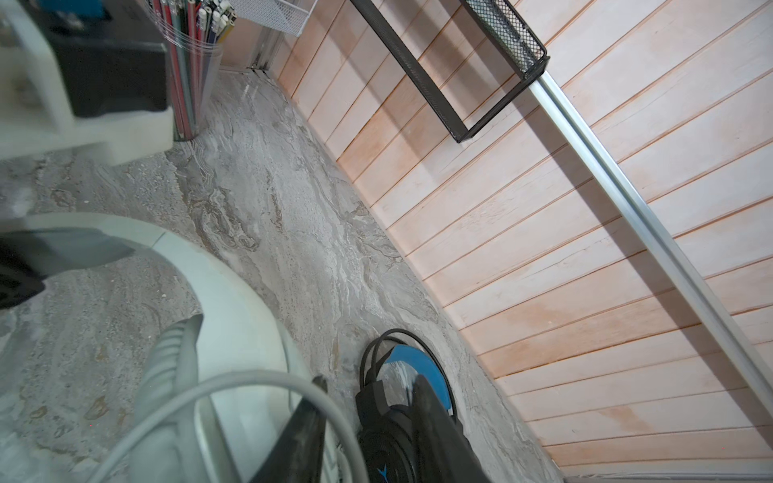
To line the hand up with the black headphones near 387,428, how far left or right, and how far up or down, in millimetres? Tell me briefly.
Answer:
26 mm to the right and 239 mm down.
How deep is the black headphones near 387,428 relative to the fingertips, in the gripper's pointing direction, in millimetres? Tell me briefly.
Answer:
Something like 123 mm.
